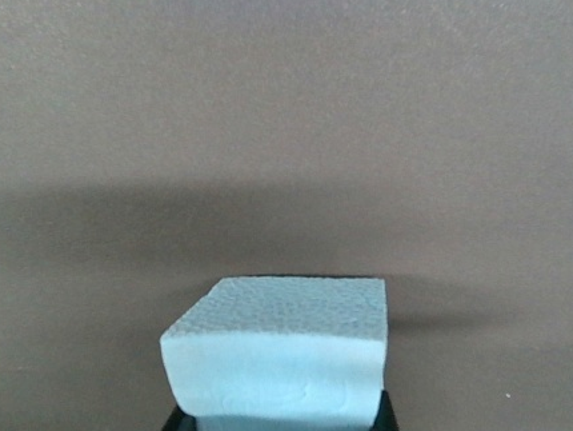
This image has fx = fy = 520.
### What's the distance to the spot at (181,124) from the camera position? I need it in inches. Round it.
7 inches

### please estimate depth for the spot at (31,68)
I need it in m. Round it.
0.18 meters

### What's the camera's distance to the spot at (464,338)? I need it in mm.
194 millimeters

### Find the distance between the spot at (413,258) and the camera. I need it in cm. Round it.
19 centimeters

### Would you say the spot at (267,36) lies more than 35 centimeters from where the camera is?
no

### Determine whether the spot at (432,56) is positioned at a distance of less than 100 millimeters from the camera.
no

